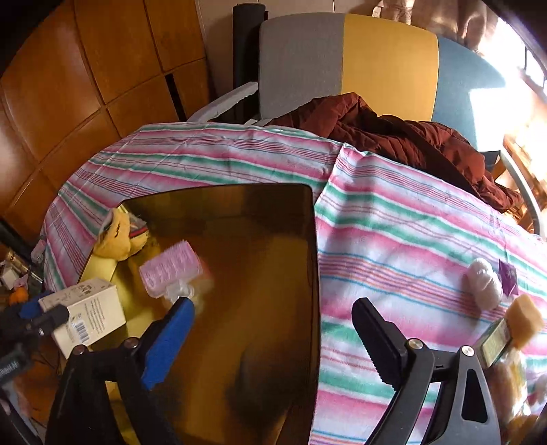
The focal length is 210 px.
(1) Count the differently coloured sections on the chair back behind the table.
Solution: Three
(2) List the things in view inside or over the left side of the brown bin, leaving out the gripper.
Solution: Yellow plush-like toy, pink and white item, whitish box
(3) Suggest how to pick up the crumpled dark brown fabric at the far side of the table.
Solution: Pinch a raised fold and lift
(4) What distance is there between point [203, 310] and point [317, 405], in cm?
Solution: 14.6 cm.
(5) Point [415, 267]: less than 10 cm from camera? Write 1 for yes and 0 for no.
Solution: 0
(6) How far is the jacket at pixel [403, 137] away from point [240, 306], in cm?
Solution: 46.7 cm.
